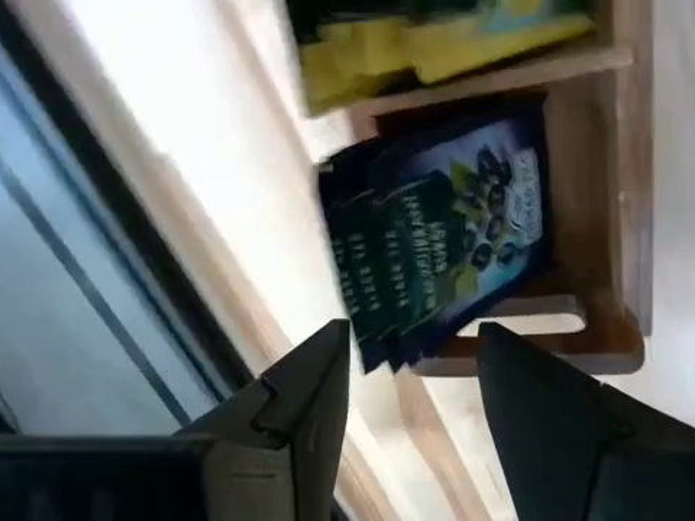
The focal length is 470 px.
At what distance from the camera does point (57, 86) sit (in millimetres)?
226

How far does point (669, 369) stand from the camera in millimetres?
180

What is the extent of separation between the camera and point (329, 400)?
0.255 feet

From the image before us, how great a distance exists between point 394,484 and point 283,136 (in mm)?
211

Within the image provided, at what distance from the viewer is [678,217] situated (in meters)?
0.155

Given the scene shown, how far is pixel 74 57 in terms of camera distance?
0.218 metres

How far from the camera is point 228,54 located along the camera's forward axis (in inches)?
7.52

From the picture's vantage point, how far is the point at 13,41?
8.59 inches

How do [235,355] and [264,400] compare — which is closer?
[264,400]

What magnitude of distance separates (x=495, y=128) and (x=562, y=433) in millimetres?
84

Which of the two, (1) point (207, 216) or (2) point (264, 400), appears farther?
(1) point (207, 216)

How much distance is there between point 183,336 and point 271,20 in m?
0.162

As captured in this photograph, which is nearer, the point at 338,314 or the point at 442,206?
the point at 442,206

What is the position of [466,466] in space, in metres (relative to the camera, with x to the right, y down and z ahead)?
(0.066, 0.113, 0.251)

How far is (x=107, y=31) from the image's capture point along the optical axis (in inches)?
8.12

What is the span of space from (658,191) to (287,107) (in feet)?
0.465

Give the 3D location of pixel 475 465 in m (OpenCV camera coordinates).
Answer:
(0.070, 0.112, 0.249)

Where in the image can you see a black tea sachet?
(449, 230)
